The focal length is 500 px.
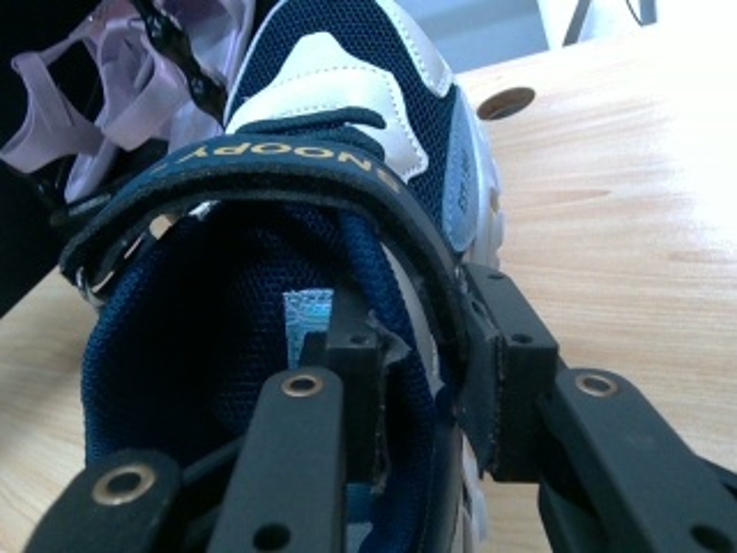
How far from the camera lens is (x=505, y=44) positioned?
163.6 cm

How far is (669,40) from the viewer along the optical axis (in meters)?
0.368

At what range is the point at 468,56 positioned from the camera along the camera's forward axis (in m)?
1.713

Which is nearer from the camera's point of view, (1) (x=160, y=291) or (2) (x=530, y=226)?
(1) (x=160, y=291)

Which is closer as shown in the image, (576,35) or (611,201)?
(611,201)

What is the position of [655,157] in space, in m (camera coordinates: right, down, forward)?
(0.167, -0.069, 0.287)

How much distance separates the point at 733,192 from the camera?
0.244 m

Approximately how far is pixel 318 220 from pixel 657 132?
0.277 meters

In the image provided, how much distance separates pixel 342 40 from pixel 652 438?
126mm

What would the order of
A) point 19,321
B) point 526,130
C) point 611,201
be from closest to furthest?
point 611,201 → point 526,130 → point 19,321

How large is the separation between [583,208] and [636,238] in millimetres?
41

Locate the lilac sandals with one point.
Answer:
[86, 95]

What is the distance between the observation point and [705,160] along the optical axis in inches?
10.54

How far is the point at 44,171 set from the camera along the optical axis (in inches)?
15.28

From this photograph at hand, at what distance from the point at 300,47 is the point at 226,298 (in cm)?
7.4

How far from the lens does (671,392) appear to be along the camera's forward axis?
0.627 feet

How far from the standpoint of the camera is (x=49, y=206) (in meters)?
0.398

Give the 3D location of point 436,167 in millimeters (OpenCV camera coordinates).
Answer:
(19, -30, 137)
